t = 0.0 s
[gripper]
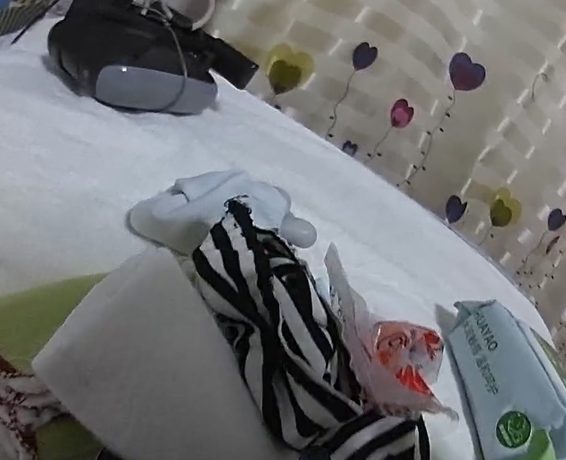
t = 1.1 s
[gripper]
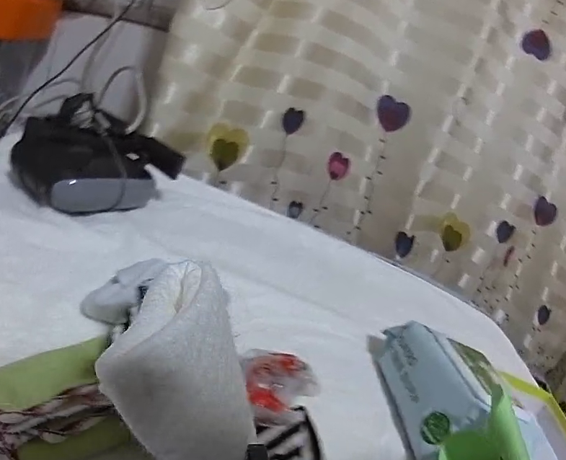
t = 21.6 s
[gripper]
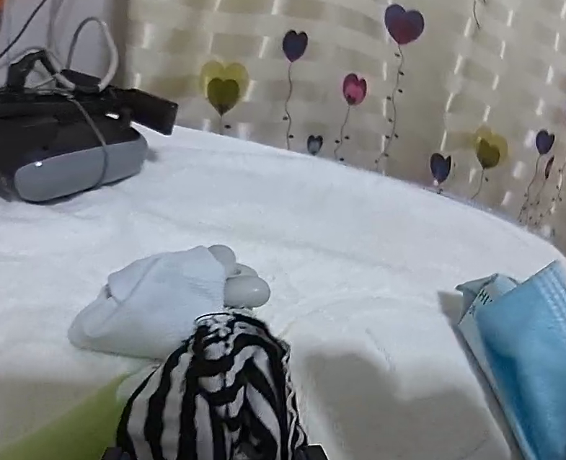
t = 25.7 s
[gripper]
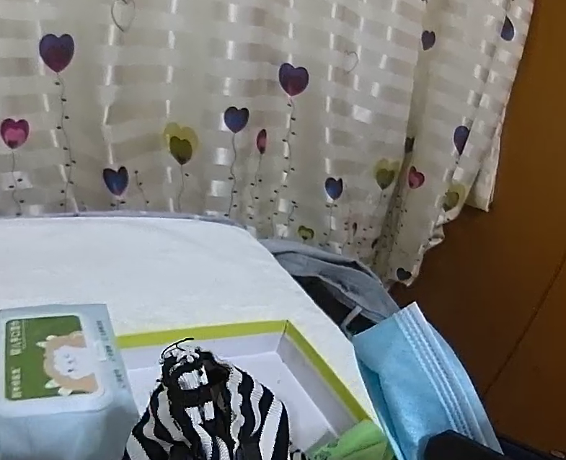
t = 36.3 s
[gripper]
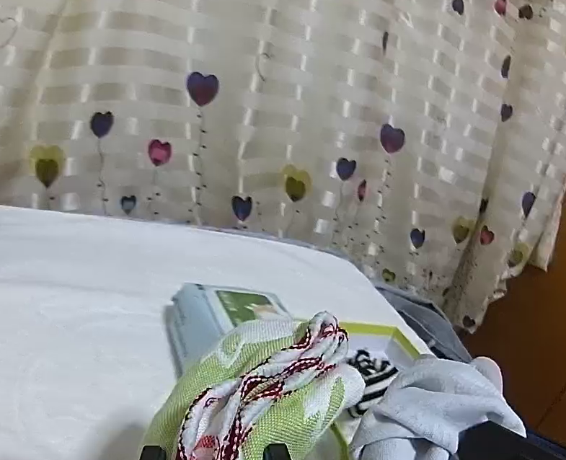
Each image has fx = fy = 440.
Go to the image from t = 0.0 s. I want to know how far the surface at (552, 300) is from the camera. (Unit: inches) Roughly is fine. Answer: around 35 inches
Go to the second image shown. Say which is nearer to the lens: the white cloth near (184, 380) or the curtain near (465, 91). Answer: the white cloth
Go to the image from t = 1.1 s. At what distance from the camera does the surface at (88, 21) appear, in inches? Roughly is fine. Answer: around 27 inches
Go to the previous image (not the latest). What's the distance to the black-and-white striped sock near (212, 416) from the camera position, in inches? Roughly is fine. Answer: around 4 inches
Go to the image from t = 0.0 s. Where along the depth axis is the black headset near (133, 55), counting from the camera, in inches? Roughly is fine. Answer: around 12 inches
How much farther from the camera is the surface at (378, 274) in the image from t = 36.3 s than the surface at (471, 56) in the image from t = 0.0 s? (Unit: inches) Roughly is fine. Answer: 17 inches
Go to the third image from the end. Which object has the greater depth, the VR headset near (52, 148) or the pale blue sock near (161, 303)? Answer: the VR headset
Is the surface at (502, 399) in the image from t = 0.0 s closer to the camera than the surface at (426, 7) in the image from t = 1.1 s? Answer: yes
